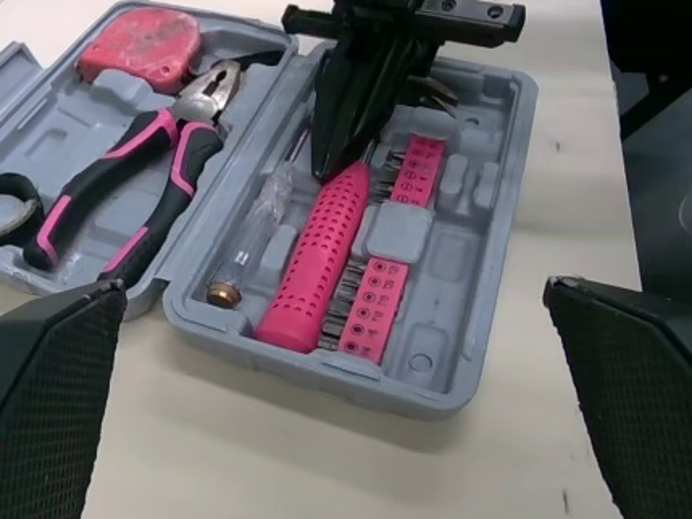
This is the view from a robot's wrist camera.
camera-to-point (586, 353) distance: 96 millimeters
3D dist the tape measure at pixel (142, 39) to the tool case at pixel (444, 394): 253 millimeters
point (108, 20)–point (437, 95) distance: 195 millimeters
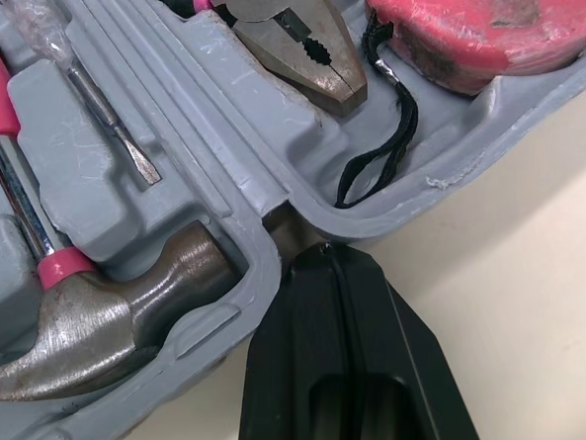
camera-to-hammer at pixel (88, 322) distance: 88 millimeters
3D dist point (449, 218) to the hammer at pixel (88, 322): 92 millimeters
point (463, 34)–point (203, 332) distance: 93 millimeters
